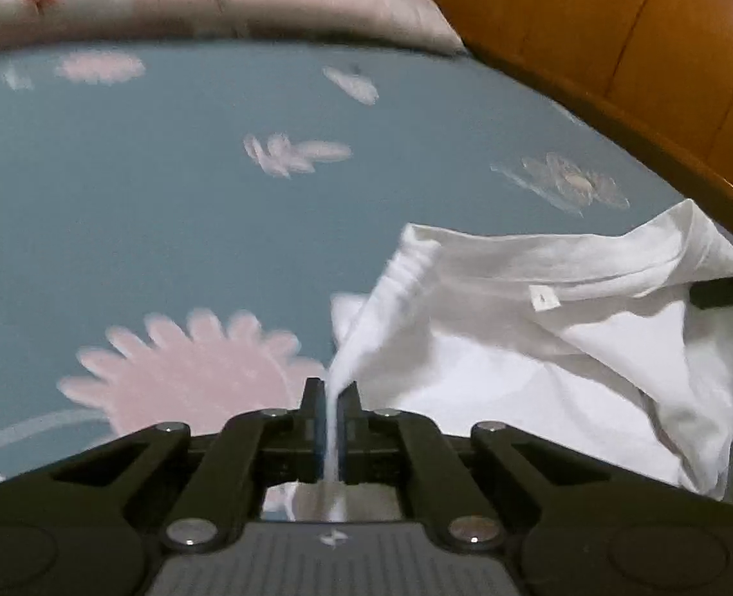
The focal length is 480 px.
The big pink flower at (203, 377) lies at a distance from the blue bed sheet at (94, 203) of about 0.20 m.
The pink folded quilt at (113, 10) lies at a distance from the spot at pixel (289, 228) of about 0.62 m.
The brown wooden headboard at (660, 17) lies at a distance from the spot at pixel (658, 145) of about 0.28 m.
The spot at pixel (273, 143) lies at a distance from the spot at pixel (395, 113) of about 0.23 m.
